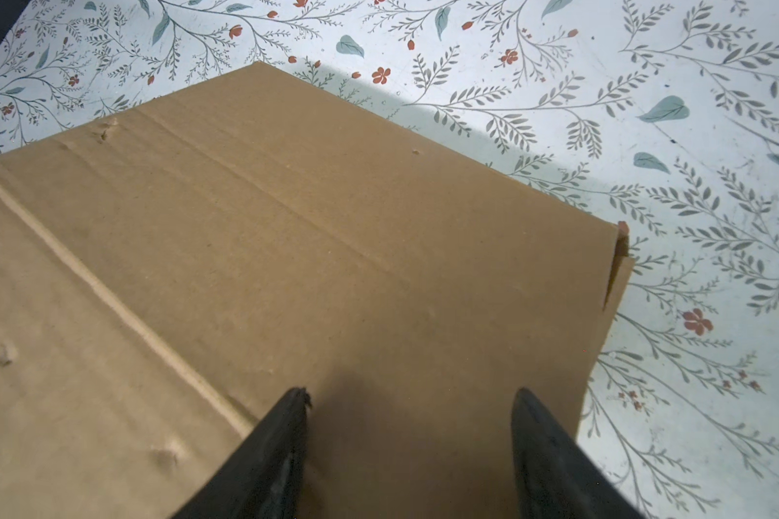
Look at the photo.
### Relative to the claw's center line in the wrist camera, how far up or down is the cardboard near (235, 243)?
up 1.8 centimeters

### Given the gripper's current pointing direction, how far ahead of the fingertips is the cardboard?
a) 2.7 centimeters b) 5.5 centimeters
b) 5.5 centimeters

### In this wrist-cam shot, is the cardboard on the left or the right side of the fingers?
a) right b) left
b) left

